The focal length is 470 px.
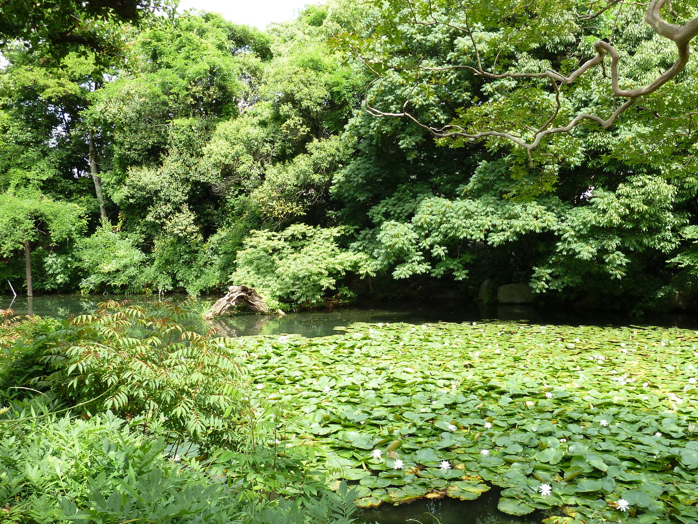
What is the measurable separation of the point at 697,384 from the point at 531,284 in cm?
616

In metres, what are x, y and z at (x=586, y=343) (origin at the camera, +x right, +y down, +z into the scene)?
(3.20, 1.10, 6.11)

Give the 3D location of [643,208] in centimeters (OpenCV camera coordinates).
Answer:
(573, -104, 884)

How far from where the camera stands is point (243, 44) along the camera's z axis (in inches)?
843

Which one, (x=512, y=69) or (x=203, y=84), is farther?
(x=203, y=84)

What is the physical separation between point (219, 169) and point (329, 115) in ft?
13.1

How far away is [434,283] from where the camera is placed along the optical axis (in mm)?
13753

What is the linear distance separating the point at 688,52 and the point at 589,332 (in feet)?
17.3

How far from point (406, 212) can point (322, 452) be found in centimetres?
873

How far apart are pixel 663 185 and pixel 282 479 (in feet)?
31.1

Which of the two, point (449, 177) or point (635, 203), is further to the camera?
point (449, 177)

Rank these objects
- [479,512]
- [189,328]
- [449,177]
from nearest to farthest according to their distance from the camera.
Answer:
[479,512] → [189,328] → [449,177]

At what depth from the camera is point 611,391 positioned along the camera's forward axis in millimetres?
4042

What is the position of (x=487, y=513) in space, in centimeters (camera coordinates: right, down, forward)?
(78, 142, 255)

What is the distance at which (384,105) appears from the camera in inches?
438

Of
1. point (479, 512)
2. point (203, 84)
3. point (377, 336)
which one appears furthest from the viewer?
point (203, 84)

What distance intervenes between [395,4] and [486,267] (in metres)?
9.47

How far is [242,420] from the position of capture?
102 inches

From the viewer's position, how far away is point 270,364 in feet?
16.5

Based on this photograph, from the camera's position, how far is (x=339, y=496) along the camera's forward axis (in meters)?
1.50

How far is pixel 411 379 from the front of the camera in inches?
176

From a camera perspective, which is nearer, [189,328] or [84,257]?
[189,328]

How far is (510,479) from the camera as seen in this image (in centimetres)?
267
